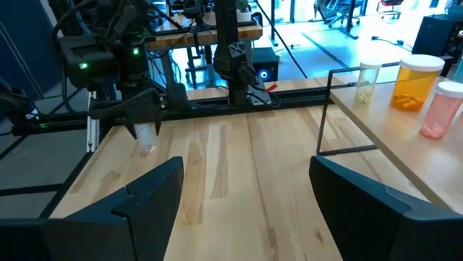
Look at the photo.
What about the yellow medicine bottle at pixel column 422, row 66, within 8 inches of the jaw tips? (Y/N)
N

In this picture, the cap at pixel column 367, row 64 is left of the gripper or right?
Right

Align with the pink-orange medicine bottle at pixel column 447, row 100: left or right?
Right

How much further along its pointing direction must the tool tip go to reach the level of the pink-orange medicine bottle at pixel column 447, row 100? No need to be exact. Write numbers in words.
Five inches

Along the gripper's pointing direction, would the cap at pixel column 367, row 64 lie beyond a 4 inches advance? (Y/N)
Y

